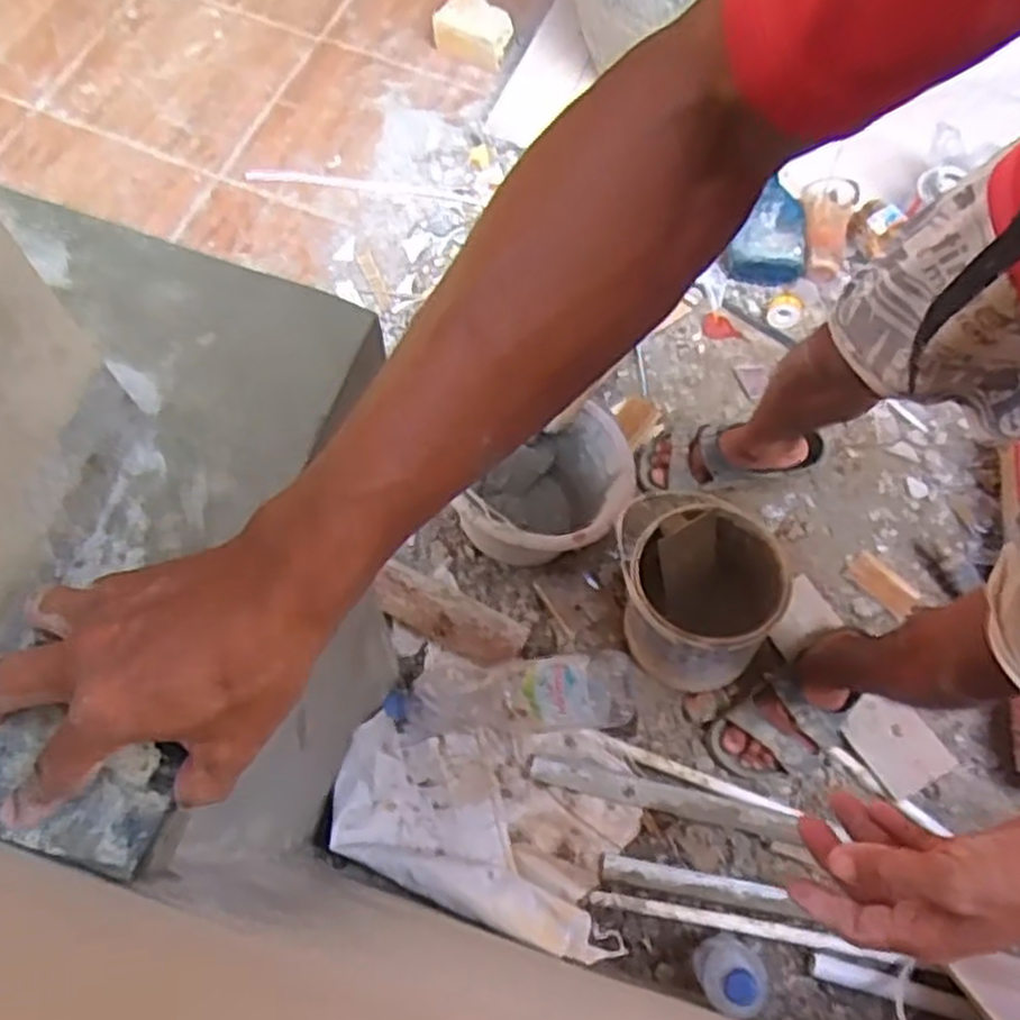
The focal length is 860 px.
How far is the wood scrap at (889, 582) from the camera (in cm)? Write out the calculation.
Endpoints: (850, 558), (913, 611)
Real size ≈ 11.7 cm
Apparent size = √((913 − 850)² + (611 − 558)²) = 82 px
Depth = focal length × real size ÷ apparent size = 860 × 11.7 ÷ 82 = 122.7 cm
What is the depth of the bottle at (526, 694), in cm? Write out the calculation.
Endpoints: (386, 697), (634, 691)
Real size ≈ 30.8 cm
Apparent size = √((634 − 386)² + (697 − 691)²) = 248 px
Depth = focal length × real size ÷ apparent size = 860 × 30.8 ÷ 248 = 106.8 cm
